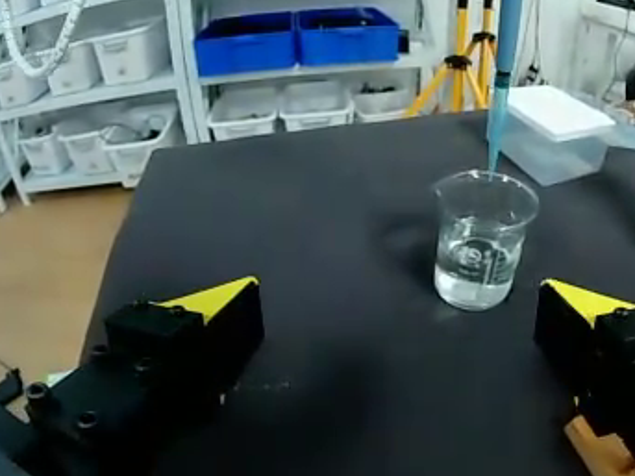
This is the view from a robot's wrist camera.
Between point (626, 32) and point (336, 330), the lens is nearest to point (336, 330).
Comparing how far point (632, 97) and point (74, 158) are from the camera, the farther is point (74, 158).
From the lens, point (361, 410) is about 218 millimetres away.
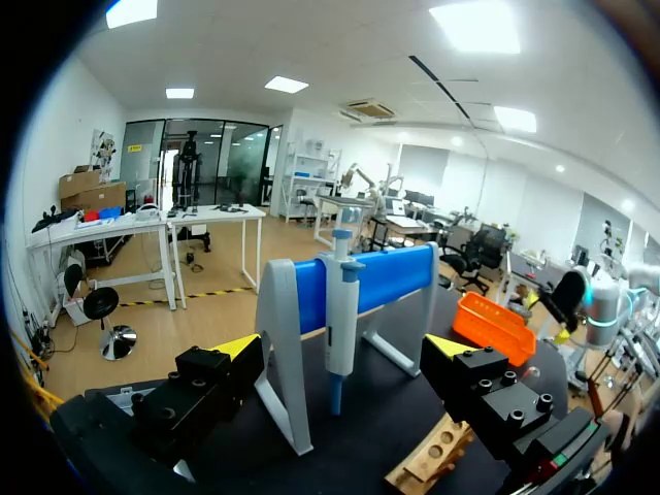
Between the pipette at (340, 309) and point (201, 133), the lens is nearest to the pipette at (340, 309).
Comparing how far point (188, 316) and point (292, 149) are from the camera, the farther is point (292, 149).
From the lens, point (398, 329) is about 553 millimetres away.
